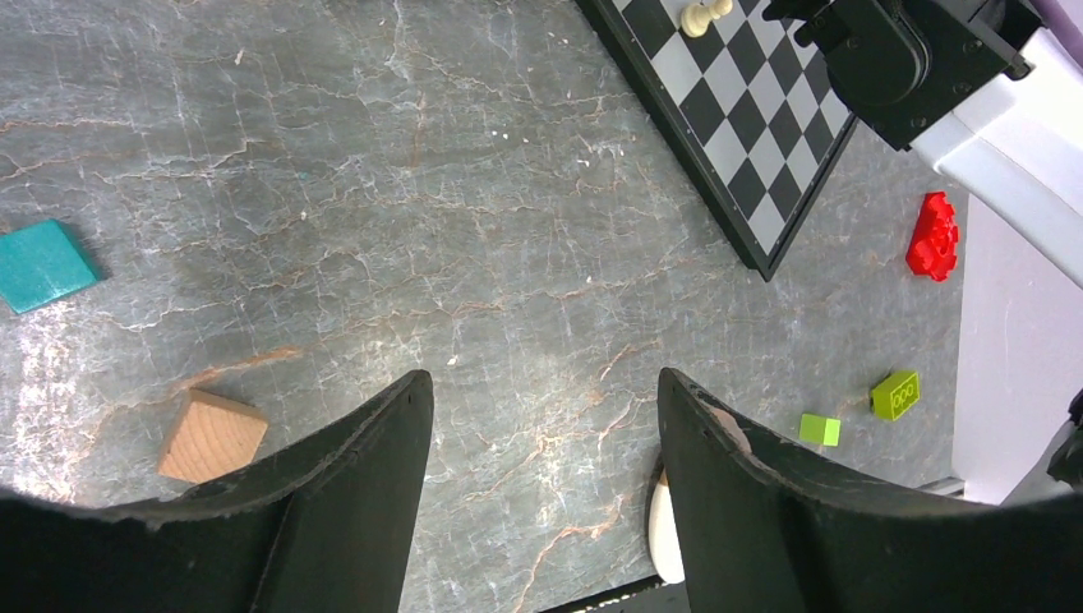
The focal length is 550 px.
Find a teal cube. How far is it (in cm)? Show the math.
Location: (46, 268)
Edges: (25, 227), (55, 299)
Apparent size = √((55 − 25)² + (299 − 227)²) = 78 px
Physical size ≈ 2.6 cm
Distance = focal length × physical size / apparent size = 550 × 2.6 / 78 = 18.3 cm
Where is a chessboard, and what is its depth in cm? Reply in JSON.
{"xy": [750, 115], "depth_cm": 41.3}
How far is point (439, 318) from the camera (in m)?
0.300
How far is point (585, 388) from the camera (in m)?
0.360
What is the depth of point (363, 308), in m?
0.276
